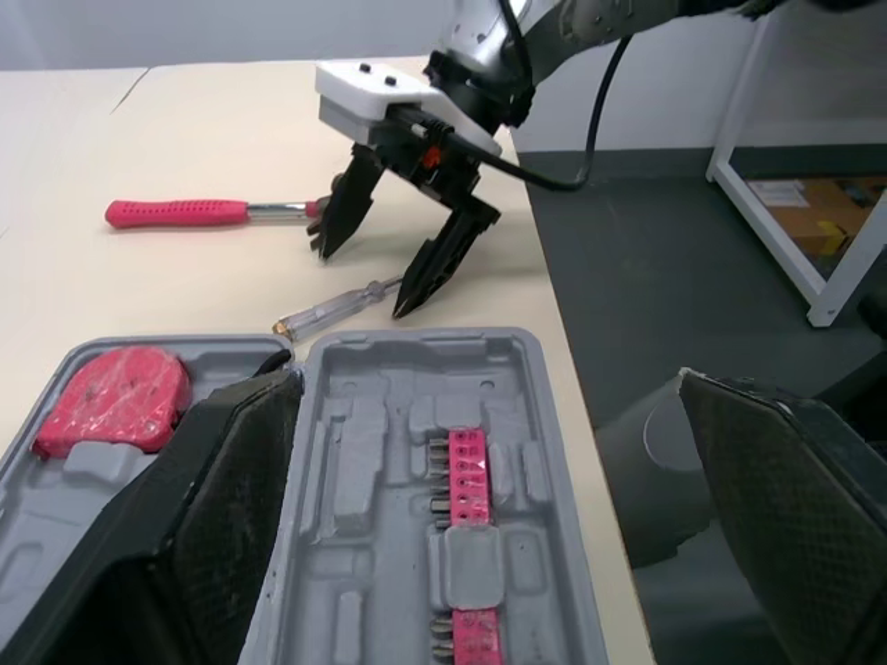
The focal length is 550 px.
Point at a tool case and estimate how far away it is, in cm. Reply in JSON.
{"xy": [367, 571], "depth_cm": 21.3}
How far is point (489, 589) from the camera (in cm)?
19.9
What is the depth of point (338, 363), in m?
0.283
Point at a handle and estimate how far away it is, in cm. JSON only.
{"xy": [125, 214], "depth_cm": 38.2}
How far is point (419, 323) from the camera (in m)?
0.315
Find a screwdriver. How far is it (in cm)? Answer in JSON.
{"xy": [325, 315], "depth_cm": 31.8}
